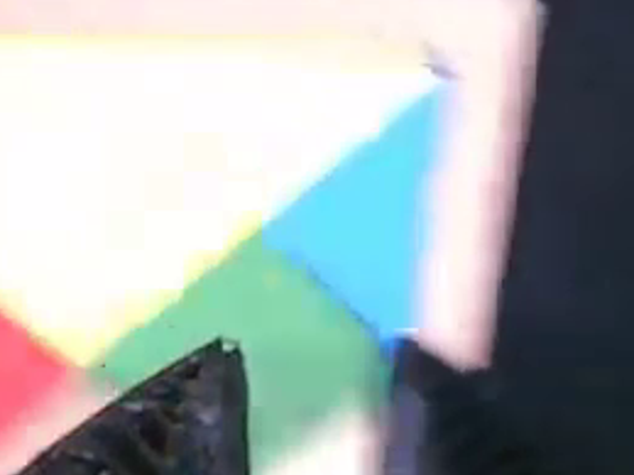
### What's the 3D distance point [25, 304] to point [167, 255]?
22 mm

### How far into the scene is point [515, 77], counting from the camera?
156 mm

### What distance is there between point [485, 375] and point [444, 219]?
30 mm

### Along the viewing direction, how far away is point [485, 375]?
178 mm

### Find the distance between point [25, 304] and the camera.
163 mm

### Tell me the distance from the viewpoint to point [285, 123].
156 mm

